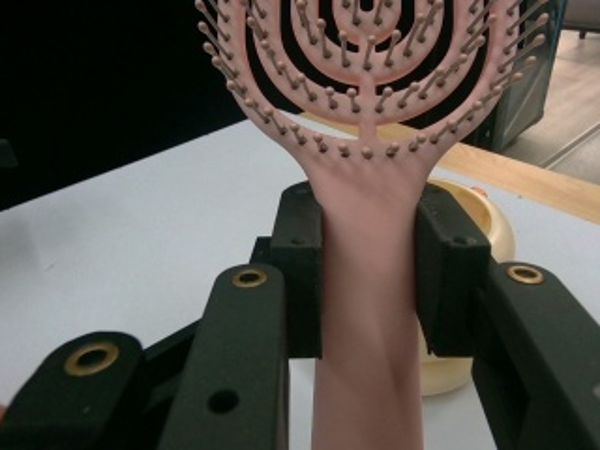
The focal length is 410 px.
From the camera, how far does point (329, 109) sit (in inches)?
3.75

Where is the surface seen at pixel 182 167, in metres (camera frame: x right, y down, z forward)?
(-0.143, -0.071, 0.517)

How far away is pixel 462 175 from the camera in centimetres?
42.8

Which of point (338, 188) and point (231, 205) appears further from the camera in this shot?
point (231, 205)

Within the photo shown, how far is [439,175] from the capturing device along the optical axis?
432 mm

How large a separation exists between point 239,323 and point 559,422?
1.79 inches

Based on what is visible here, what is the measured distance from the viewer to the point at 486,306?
0.07m

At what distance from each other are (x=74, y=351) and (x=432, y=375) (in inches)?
7.73

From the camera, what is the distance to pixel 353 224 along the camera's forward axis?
93 millimetres

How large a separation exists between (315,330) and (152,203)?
1.350 ft

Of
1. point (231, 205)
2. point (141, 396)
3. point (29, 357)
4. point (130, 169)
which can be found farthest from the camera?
point (130, 169)

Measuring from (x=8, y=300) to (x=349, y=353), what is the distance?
36.9 cm

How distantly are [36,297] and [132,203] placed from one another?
0.14 meters

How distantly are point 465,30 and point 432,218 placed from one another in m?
0.04

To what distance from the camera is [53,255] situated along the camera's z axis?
1.315 feet

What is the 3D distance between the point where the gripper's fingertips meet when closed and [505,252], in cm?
11.8

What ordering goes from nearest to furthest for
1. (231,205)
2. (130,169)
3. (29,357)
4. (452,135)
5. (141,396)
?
(141,396)
(452,135)
(29,357)
(231,205)
(130,169)

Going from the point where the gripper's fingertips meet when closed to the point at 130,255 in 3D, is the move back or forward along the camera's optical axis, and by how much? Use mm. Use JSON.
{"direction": "forward", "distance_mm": 274}

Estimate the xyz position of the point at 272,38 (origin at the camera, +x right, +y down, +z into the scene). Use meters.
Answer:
(-0.006, -0.042, 0.092)

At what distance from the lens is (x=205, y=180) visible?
0.48 meters

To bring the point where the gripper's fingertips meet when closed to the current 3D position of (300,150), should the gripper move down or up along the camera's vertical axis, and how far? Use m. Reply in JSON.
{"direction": "up", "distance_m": 0.024}

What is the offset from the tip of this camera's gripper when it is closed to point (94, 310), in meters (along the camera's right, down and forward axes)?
(-0.179, 0.061, 0.224)

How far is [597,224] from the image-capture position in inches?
14.26

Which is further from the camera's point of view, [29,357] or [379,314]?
[29,357]

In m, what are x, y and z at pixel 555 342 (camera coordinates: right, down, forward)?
(0.037, 0.017, 0.056)

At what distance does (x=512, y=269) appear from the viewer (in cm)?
7.4

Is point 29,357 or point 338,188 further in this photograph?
point 29,357
